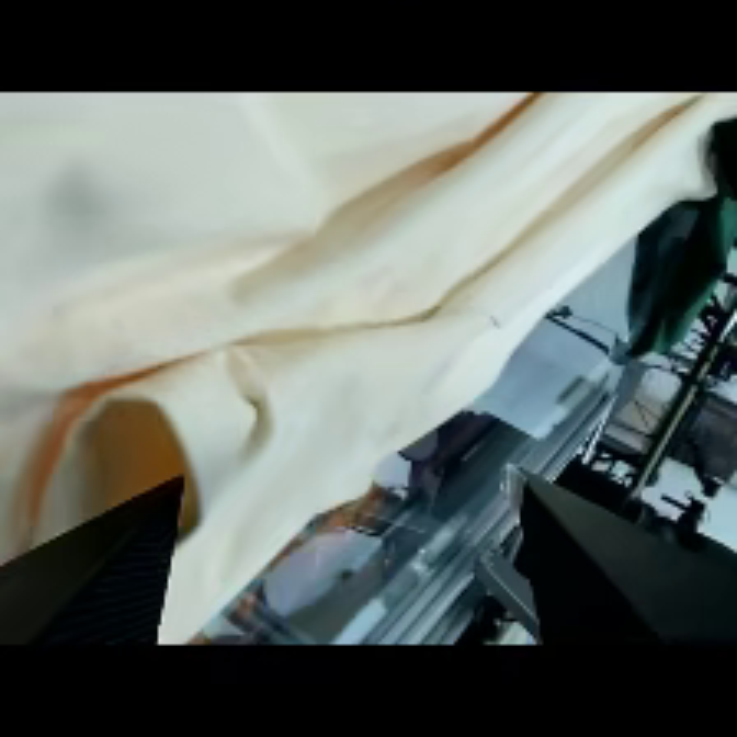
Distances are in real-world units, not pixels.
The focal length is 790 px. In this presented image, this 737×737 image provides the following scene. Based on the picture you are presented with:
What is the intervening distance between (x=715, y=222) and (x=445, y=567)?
46.0 cm

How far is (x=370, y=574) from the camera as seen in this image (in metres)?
0.521

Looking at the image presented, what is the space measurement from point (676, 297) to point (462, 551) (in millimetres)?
459

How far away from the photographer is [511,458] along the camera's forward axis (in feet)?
2.221

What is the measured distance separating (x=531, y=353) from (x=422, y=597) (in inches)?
8.54

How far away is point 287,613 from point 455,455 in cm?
19.9

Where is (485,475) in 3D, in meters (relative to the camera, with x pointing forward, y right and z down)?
(0.634, 0.114, 0.076)

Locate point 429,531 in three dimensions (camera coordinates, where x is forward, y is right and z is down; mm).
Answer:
(574, 62, 109)

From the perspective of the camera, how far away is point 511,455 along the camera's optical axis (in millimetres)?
674

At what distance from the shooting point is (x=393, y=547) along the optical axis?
1.760 feet

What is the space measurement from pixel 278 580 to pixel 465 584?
0.297 m

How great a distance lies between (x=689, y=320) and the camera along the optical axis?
966 mm

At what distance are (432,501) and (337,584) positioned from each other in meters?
0.117

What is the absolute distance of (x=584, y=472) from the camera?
82.9 centimetres

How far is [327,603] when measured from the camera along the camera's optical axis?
0.482 m

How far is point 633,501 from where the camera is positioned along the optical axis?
81.1 centimetres

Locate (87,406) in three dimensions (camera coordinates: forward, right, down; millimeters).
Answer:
(219, -71, 7)

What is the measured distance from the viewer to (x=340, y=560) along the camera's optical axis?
47.2 centimetres
